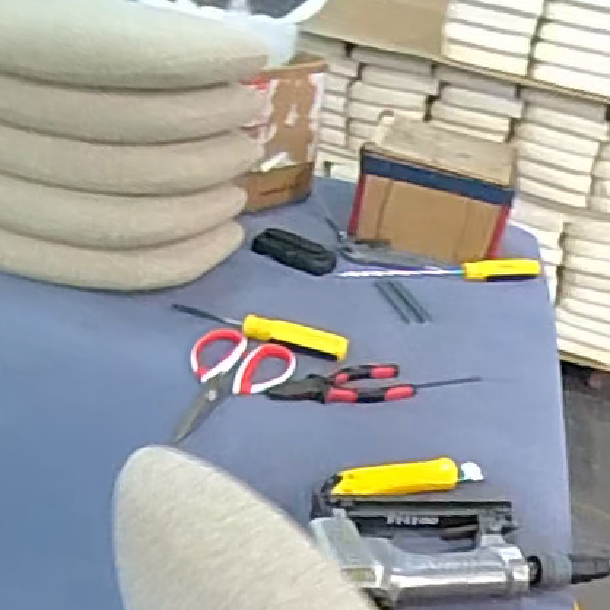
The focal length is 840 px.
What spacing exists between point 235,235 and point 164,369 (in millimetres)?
242

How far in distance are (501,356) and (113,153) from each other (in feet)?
1.622

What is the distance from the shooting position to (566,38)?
2.050 metres

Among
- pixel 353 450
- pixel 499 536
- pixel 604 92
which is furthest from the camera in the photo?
pixel 604 92

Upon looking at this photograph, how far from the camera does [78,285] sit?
94.9 cm

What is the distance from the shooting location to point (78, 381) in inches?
31.78

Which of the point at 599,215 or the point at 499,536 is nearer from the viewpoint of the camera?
the point at 499,536

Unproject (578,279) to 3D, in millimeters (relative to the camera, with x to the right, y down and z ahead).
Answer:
(764, -71, 2327)

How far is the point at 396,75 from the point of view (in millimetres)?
2226

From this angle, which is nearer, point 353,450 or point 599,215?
point 353,450

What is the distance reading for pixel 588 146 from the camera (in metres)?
2.144

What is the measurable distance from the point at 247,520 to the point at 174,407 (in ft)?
1.373

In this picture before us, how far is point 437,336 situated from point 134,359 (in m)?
0.360

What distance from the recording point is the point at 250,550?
14.44 inches

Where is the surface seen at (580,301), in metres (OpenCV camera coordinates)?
(0.775, -0.011, 2.342)

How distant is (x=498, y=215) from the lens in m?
1.162

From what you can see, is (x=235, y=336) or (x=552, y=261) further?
(x=552, y=261)

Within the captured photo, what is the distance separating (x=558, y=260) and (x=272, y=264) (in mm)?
1471

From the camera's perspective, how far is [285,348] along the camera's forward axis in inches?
35.21

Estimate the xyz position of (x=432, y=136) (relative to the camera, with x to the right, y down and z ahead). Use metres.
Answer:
(0.191, -0.249, 1.272)

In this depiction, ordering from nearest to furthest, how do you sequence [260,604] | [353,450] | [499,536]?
[260,604], [499,536], [353,450]

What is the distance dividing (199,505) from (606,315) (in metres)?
2.142

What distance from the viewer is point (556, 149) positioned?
85.83 inches
